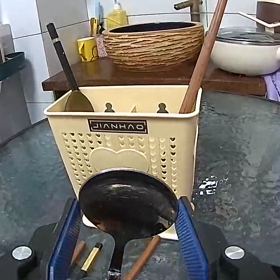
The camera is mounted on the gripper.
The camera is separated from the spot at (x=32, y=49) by 0.95 m.
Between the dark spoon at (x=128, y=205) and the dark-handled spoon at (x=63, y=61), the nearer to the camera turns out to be the dark spoon.
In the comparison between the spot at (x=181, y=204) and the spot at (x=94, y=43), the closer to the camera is the spot at (x=181, y=204).
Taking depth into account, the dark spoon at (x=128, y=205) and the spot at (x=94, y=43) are 1.14 m apart.
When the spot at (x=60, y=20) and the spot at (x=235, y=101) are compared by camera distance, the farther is the spot at (x=60, y=20).
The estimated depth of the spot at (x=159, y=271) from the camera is 0.25 m.
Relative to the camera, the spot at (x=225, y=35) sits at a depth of 0.74 m.
